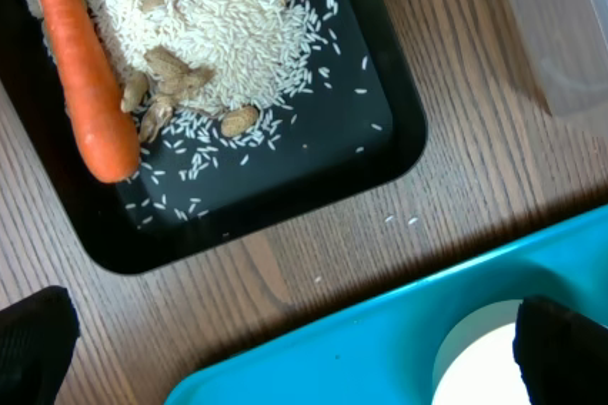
Measured sideways from the fingers, the position of the carrot located at (103,126) is 99 millimeters left.
The gap between the jaw tips and the black tray located at (303,176) is about 174 millimeters.
The remaining forward travel before the fingers are even with the carrot located at (103,126) is 149 millimeters.
